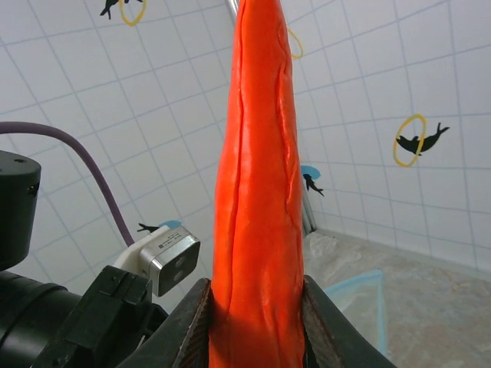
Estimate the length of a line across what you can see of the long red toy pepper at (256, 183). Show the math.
Physical size ≈ 2.2 cm
Opposite edges: (217, 183), (301, 183)
Size in the image = 301 − 217 = 84 px
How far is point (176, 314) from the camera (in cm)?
6.8
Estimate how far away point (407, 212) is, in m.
0.62
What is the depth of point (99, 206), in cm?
58.6
